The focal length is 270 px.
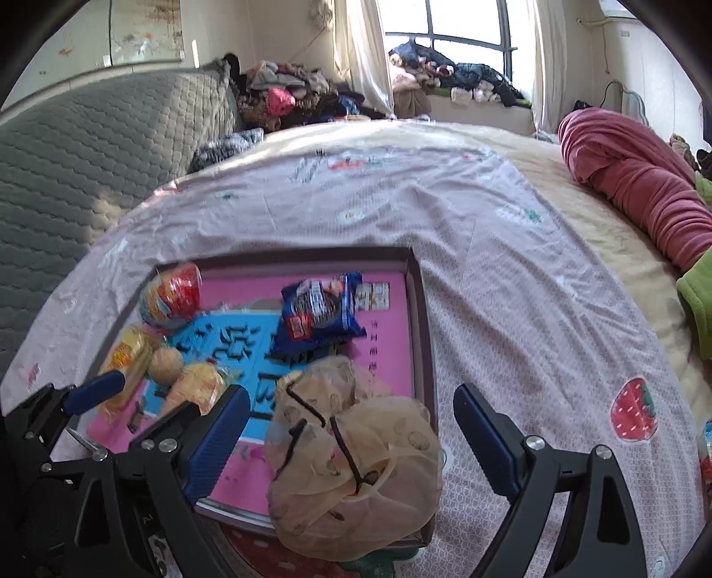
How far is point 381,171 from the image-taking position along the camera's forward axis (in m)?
0.45

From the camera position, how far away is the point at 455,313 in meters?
0.21

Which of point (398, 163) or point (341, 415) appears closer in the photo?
point (341, 415)

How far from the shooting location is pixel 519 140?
0.84 metres

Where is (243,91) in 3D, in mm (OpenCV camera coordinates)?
(-674, -1348, 1173)

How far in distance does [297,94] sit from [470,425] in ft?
5.91

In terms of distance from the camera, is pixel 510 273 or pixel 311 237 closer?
pixel 510 273

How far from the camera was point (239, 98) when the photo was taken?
115.1cm

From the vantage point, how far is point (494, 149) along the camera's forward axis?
0.66 m

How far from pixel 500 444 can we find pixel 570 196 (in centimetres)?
59.8

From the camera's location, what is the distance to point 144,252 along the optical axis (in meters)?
0.36

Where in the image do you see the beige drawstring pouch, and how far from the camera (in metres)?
(356,467), 0.090 metres

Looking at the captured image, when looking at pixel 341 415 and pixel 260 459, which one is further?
pixel 260 459

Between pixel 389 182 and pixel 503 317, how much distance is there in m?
0.29

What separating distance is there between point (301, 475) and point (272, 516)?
27 mm

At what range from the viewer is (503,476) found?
0.06 m

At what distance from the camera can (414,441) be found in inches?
3.78

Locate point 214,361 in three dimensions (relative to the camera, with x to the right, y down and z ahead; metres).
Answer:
(-0.115, 0.042, 0.203)
